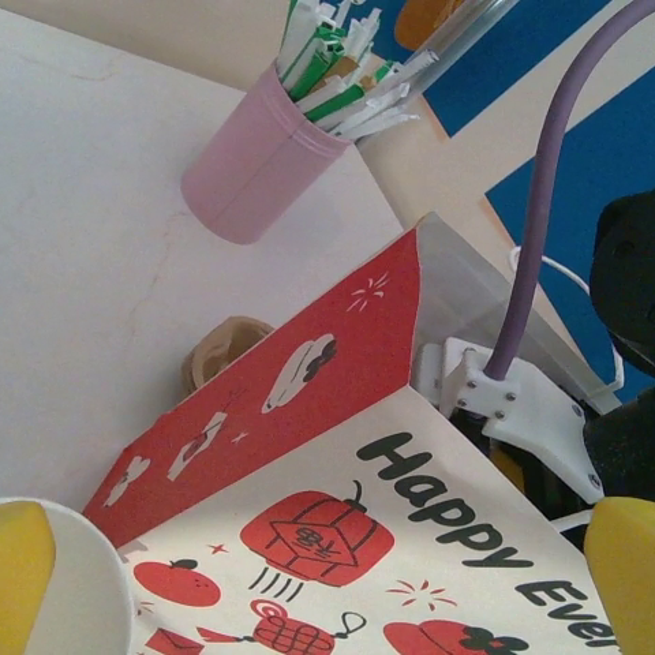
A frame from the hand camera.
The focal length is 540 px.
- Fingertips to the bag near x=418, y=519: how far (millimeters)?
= 90
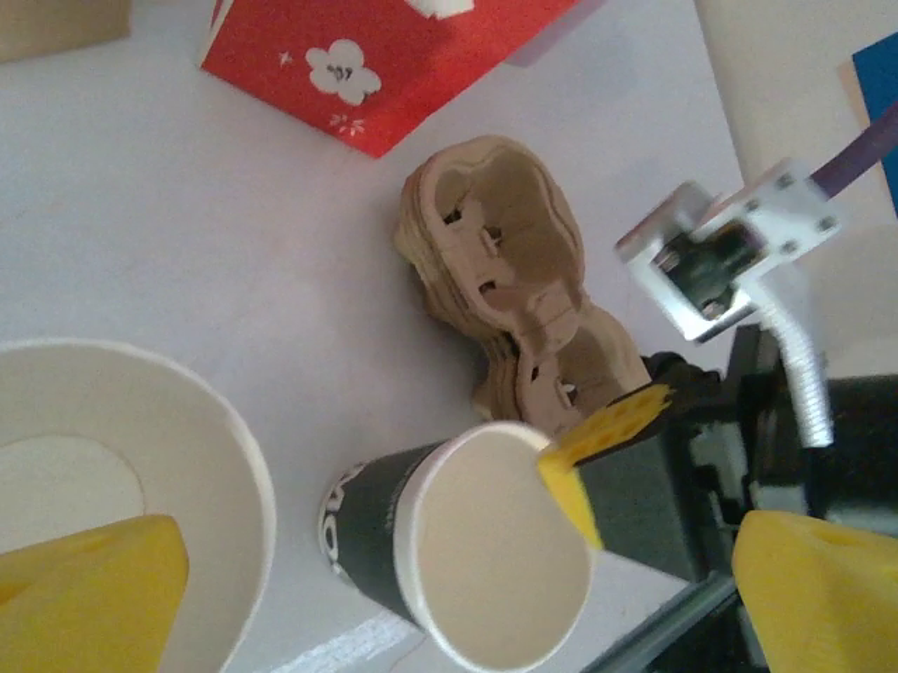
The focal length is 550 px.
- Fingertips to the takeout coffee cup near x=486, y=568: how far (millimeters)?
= 120
